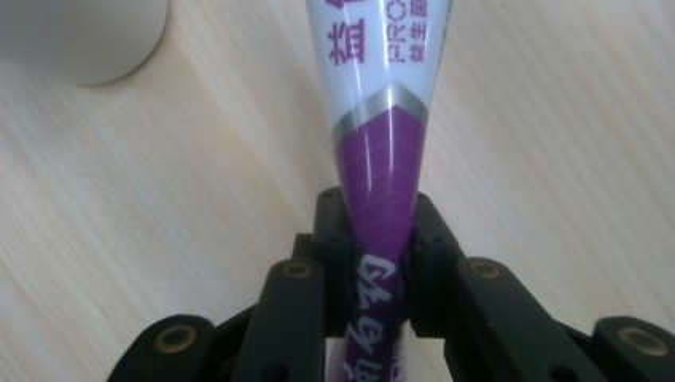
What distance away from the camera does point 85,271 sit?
154 mm

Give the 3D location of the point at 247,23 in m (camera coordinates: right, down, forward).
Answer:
(-0.040, -0.075, 0.154)

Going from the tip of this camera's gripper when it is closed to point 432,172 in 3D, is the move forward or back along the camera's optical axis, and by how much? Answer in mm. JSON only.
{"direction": "forward", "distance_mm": 46}

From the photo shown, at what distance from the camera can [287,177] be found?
0.511ft

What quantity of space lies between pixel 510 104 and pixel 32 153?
216mm

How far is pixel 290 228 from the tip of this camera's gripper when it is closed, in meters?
0.054

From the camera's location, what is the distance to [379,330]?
0.078 metres

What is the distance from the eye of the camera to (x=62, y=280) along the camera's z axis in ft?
0.503

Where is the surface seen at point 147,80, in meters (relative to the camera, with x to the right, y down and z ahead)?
(-0.084, -0.049, 0.153)

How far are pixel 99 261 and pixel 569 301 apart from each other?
0.711ft

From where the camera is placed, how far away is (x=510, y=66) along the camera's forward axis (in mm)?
159

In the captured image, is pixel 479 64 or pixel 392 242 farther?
pixel 479 64

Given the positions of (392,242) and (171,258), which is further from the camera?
(171,258)

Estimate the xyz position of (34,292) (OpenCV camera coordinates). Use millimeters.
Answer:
(-135, 45, 153)

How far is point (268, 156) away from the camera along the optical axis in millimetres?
155

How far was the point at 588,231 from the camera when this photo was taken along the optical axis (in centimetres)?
16.1

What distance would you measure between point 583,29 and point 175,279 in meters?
0.220

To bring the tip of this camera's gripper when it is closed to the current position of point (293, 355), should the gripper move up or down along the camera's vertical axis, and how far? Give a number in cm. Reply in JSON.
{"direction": "down", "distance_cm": 1.7}

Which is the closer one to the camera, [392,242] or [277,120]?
[392,242]

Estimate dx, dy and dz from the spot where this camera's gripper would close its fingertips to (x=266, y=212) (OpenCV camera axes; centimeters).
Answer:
(-4.0, 0.3, 4.3)

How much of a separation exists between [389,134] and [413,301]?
3.7 cm

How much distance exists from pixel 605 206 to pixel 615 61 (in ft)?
0.223

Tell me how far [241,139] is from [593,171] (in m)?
0.163

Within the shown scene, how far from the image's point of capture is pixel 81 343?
154 millimetres

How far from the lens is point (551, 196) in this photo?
0.160 meters
